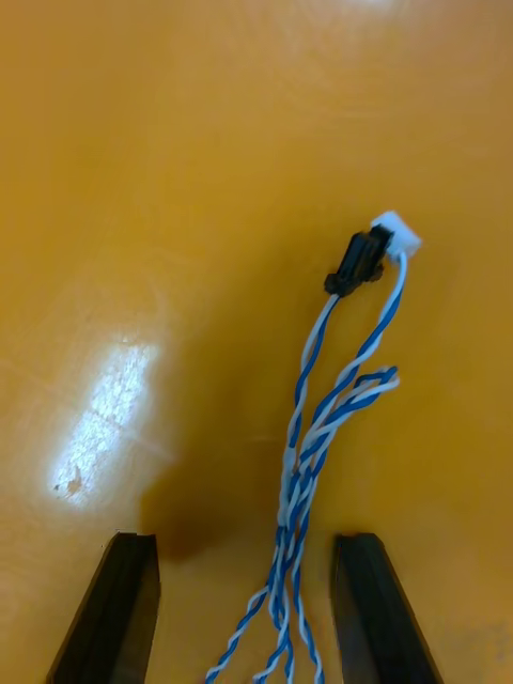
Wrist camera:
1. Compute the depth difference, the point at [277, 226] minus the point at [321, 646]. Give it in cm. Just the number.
-3.0
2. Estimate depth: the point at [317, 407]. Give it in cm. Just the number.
9.1
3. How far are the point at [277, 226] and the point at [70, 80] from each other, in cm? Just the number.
4.8
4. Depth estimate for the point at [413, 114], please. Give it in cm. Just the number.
7.4
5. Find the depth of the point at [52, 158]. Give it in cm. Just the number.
8.4
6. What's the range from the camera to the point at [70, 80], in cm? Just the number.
7.9
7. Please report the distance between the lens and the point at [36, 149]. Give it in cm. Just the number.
8.4
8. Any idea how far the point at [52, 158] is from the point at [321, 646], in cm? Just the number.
13.6
